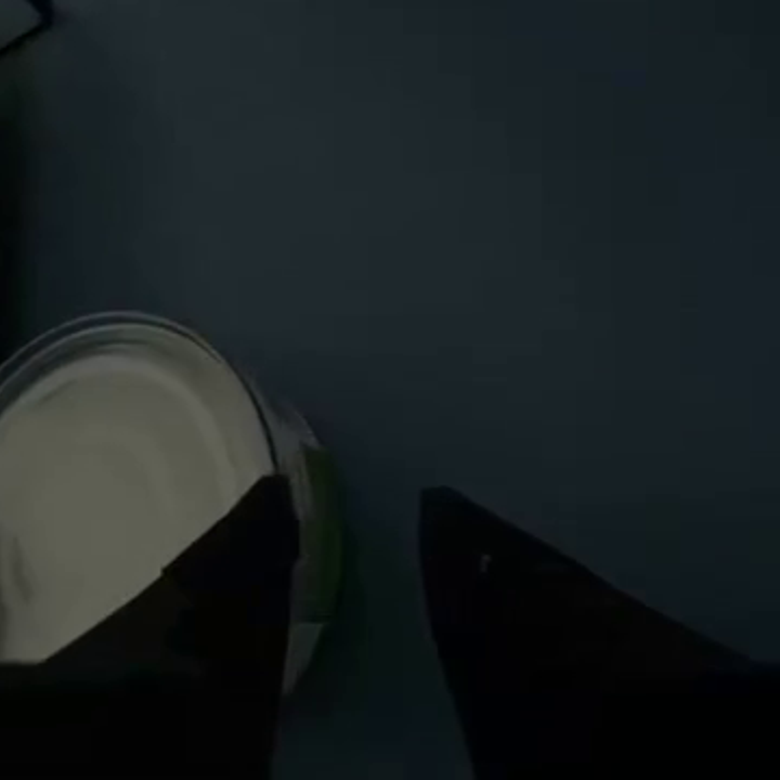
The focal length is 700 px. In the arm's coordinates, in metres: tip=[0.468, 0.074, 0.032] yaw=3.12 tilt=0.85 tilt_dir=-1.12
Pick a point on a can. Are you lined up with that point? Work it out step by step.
Can: pixel (118, 434)
Spot straight below the gripper: (410, 539)
Gap right in the picture ≈ -0.044 m
Gap up in the picture ≈ 0.018 m
Picture right, in the arm's axes = (cos(yaw), sin(yaw)) = (cos(3.12), sin(3.12)) = (-1.000, 0.022)
Picture up, in the arm's axes = (-sin(yaw), cos(yaw)) = (-0.022, -1.000)
Move = gap right * picture right + gap up * picture up = -0.044 * (-1.000, 0.022) + 0.018 * (-0.022, -1.000) = (0.044, -0.019) m
Goal = tip + move = (0.468, 0.074) + (0.044, -0.019) = (0.512, 0.055) m
Distance to move = sqrt(0.044^2 + (-0.019)^2) = 0.048 m
Lined up (within 0.02 m)? 0.048 >= 0.02, so no
